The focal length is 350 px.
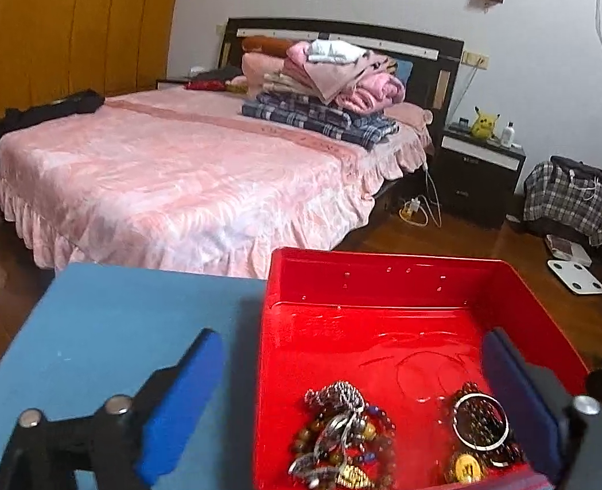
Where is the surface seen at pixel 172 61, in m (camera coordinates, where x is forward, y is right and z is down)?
(3.091, -1.376, -1.839)

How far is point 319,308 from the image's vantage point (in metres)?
0.35

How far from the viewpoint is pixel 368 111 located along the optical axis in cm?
118.6

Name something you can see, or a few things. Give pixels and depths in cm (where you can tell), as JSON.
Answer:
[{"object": "yellow round charm", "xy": [466, 467], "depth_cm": 18.6}, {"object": "silver bangle", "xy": [480, 421]}]

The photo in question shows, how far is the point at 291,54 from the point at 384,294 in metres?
1.18

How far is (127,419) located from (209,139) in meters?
1.06

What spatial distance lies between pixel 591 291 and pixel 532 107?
119.2 cm

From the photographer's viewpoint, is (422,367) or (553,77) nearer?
(422,367)

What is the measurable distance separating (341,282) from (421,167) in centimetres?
169.6

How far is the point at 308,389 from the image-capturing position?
0.875 ft

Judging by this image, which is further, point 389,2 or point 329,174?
point 389,2

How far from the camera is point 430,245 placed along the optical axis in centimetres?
156.6

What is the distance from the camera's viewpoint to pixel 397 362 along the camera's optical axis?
29.7cm

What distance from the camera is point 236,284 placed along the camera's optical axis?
38.2 centimetres

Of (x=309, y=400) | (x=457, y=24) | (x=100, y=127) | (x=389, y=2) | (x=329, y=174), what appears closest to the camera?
(x=309, y=400)

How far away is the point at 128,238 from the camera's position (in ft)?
1.90

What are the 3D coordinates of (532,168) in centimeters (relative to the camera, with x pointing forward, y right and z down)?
(186.4, 146.5, -49.9)

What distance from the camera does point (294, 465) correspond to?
188 mm
